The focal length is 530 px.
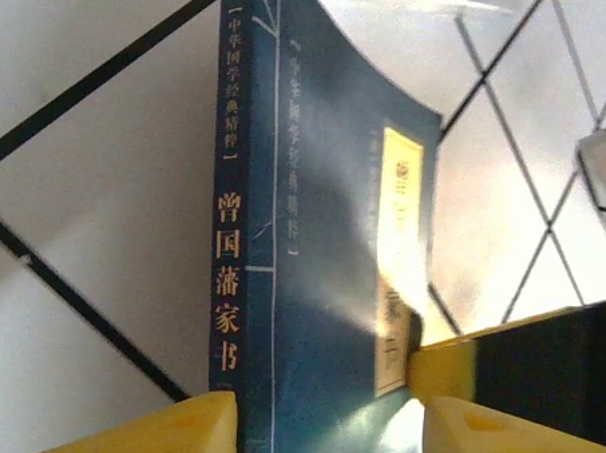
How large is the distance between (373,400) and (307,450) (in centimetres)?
4.6

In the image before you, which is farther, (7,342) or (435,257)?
(435,257)

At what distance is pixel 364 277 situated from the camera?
0.151 m

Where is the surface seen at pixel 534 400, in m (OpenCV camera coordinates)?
(0.073, 0.055, 0.162)

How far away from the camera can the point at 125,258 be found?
142 mm

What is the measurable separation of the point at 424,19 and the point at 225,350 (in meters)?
0.182

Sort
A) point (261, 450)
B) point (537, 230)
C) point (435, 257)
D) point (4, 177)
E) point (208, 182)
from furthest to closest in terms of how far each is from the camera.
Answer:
1. point (537, 230)
2. point (435, 257)
3. point (208, 182)
4. point (4, 177)
5. point (261, 450)

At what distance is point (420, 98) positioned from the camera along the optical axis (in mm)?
223

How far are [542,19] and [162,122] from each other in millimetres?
246

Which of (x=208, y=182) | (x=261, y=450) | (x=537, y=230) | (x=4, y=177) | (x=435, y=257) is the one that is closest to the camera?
(x=261, y=450)

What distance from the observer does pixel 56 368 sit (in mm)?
131

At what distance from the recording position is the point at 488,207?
25.7 cm

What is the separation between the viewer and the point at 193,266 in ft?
0.507

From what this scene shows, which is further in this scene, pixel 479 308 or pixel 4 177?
pixel 479 308

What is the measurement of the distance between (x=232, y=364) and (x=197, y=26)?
4.08 inches

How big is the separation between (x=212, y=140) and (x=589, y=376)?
134 millimetres

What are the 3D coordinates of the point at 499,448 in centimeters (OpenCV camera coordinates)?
(2.7, 3.0, 7.0)

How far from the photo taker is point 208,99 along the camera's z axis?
158 mm

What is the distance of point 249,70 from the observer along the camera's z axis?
0.100 meters

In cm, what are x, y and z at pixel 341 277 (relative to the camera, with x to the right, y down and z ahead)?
(1.0, 1.3, 13.8)

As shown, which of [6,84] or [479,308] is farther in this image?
[479,308]

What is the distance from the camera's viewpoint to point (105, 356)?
0.138 metres

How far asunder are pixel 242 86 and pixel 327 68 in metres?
0.034
